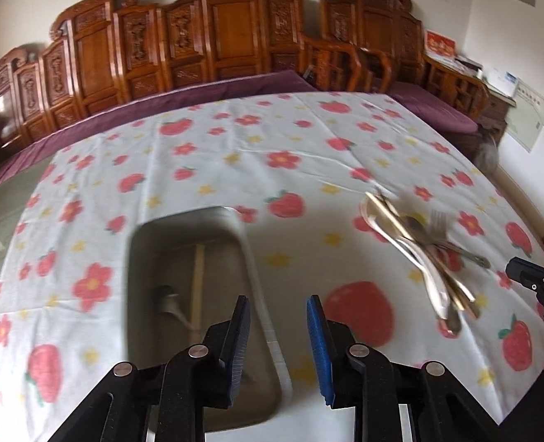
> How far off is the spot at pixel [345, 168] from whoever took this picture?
approximately 40.4 centimeters
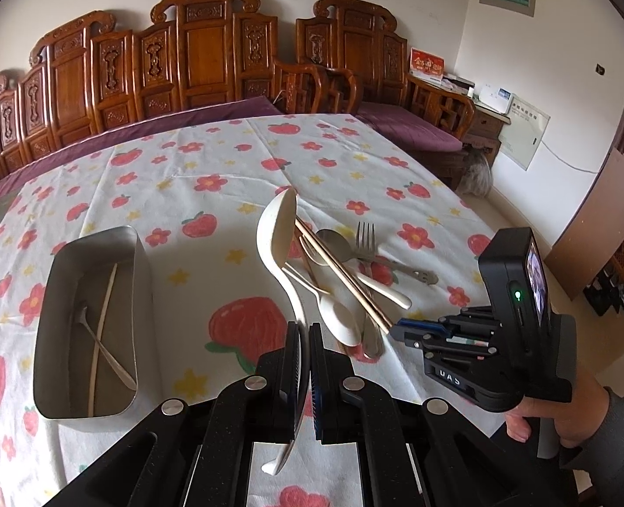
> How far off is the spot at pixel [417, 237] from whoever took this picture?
approximately 37.6 centimeters
